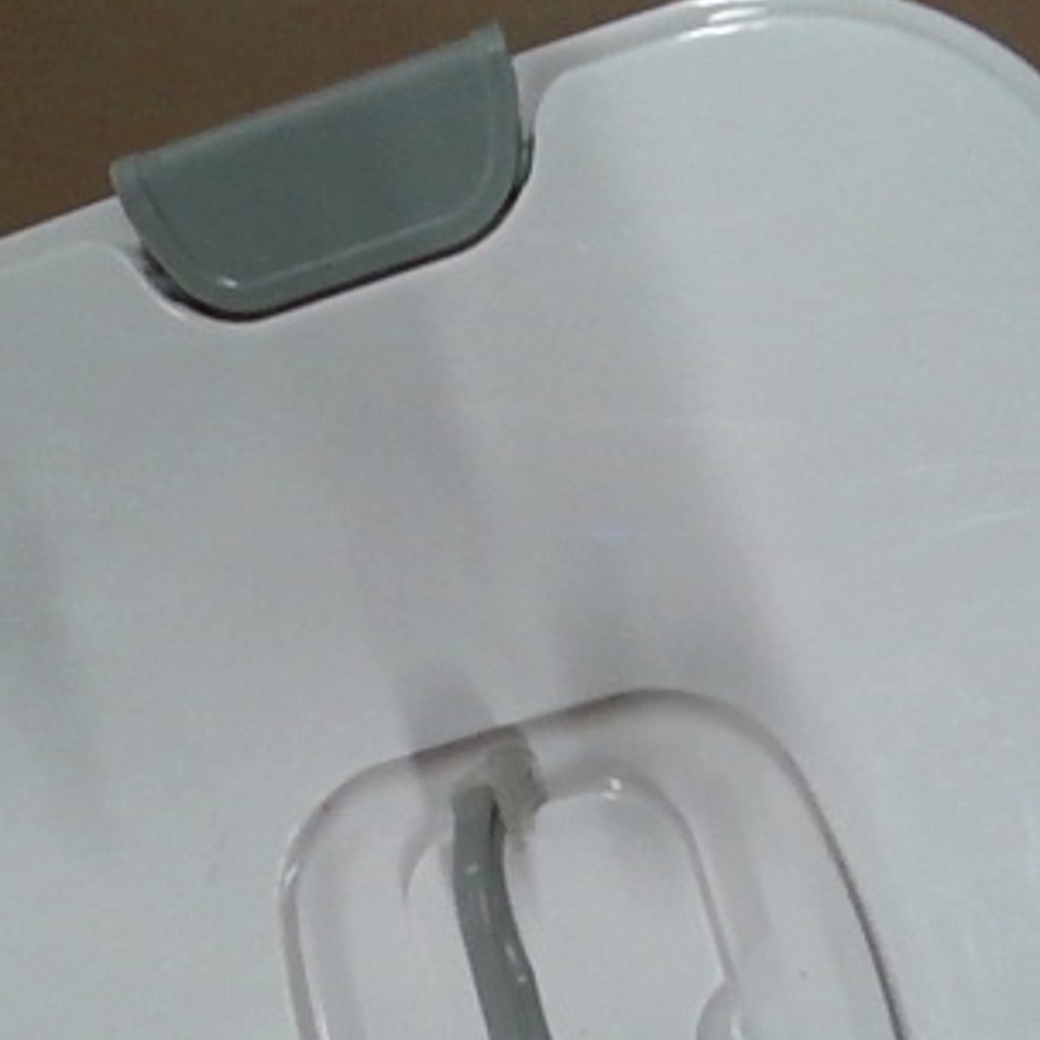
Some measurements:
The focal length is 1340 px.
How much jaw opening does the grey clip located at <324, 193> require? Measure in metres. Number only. 0.028
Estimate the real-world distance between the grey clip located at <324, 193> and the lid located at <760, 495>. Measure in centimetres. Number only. 8.1
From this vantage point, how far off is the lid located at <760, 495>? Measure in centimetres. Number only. 20.6
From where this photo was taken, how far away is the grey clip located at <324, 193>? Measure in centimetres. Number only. 20.3
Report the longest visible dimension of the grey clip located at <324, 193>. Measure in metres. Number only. 0.061
